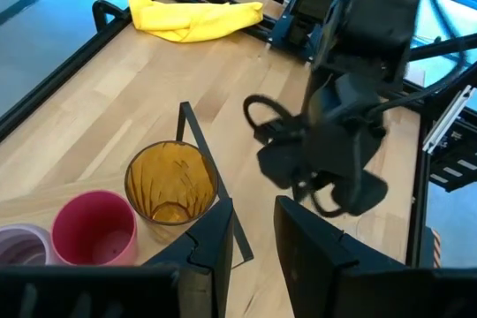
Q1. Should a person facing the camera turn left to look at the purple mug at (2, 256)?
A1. No.

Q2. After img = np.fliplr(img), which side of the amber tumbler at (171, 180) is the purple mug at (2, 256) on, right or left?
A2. Right.

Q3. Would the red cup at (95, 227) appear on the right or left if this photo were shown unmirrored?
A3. Left.

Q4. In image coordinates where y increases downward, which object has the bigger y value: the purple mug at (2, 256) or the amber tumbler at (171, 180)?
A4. The purple mug.

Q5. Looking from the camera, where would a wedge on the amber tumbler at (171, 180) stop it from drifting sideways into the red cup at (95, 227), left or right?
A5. Left.

